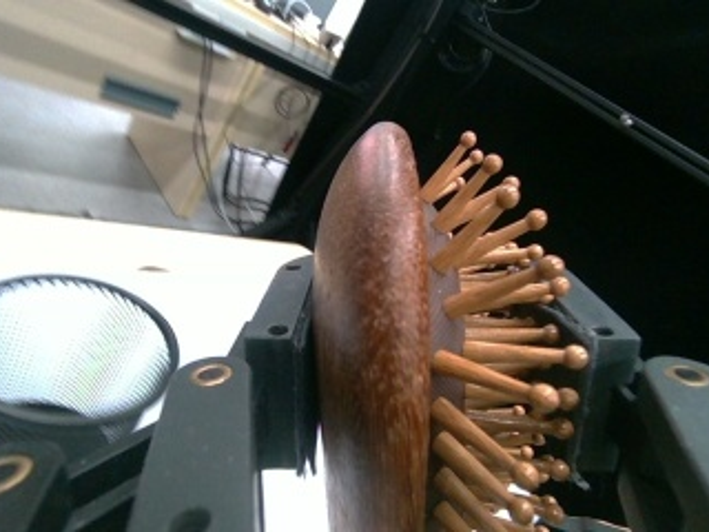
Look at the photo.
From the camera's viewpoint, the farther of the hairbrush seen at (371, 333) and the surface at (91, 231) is the surface at (91, 231).
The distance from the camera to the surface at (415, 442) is 6.7 cm.
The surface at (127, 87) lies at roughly 133.2 cm from the camera.
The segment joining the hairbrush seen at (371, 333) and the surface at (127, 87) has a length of 149.5 cm.
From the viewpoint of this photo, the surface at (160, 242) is 50.0 cm away.
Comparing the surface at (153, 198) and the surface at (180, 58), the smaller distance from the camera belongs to the surface at (180, 58).
